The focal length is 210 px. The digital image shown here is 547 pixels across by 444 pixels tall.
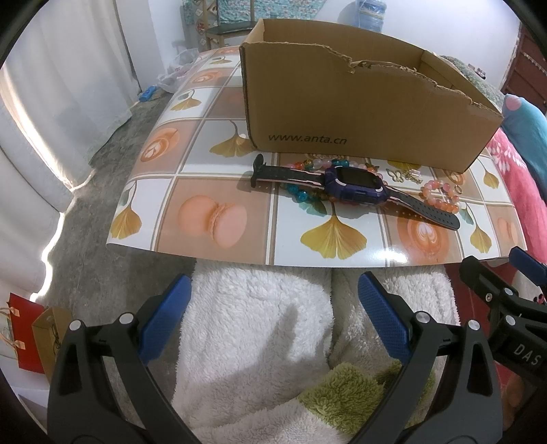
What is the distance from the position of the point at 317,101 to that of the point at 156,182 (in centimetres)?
17.0

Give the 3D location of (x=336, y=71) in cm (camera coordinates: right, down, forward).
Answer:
(4.5, -10.7, 12.1)

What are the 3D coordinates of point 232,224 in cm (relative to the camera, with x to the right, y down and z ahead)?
(-3.4, 0.6, 16.5)

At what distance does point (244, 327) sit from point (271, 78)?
190mm

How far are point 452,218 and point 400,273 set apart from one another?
0.097m

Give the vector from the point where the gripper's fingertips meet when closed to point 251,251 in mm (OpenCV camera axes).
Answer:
(-17, -10, 25)

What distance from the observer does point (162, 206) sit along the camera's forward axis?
0.173 m

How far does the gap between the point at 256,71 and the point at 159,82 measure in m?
1.442

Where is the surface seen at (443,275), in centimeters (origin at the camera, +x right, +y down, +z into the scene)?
(16.3, 5.6, 14.9)

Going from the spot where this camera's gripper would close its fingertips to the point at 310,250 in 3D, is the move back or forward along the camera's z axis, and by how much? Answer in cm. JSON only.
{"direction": "forward", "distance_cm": 2.5}

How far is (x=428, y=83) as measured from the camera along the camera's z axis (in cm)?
11.1

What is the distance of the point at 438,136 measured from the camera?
0.530 feet

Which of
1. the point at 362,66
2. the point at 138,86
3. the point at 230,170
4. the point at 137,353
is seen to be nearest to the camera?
the point at 137,353

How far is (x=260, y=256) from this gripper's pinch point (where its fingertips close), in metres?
0.026

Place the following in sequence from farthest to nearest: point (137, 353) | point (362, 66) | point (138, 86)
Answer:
1. point (138, 86)
2. point (362, 66)
3. point (137, 353)

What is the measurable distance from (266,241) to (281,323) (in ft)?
0.214

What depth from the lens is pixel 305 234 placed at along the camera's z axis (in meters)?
0.162

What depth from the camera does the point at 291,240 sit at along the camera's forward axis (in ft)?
0.522

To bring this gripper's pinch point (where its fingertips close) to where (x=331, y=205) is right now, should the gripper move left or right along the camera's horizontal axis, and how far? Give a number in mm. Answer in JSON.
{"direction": "right", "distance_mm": 49}

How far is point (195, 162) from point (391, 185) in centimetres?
20.0

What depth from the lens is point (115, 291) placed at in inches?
22.51

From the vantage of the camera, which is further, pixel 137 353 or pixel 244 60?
pixel 244 60

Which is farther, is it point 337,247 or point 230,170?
point 230,170

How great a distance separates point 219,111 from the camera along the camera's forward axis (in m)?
0.244

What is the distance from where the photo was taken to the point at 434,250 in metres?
0.151

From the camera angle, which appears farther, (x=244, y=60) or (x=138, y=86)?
(x=138, y=86)

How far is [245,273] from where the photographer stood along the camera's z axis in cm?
15.5
